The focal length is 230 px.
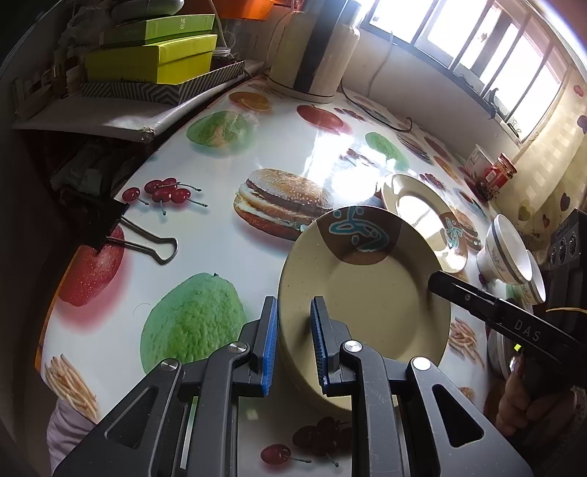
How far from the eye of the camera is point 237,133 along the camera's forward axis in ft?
0.809

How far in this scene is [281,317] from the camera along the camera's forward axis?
0.369 ft

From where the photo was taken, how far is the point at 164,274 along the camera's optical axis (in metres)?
0.144

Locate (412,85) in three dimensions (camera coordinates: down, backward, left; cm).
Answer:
(-46.7, -45.9, -34.9)

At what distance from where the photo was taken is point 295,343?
0.111m

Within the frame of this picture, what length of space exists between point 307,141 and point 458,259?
0.245 meters

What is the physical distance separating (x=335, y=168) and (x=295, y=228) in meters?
0.114

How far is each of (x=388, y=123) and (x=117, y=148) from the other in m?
0.713

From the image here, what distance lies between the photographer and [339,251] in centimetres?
15.1

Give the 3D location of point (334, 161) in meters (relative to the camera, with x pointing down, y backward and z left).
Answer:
(-0.108, -0.267, -0.054)

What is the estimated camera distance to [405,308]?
150 mm

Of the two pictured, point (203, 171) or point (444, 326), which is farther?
point (203, 171)

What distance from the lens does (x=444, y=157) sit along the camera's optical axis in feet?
1.518

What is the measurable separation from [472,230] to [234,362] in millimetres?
420

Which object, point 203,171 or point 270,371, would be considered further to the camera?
point 203,171

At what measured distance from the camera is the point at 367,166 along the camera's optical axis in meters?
0.285

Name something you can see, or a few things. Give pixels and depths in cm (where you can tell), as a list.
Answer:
- table (206, 235): 16.9 cm
- blue motif (369, 235): 16.2 cm
- black binder clip (109, 224): 14.6 cm
- grey band (502, 254)

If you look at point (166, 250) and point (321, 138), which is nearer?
point (166, 250)
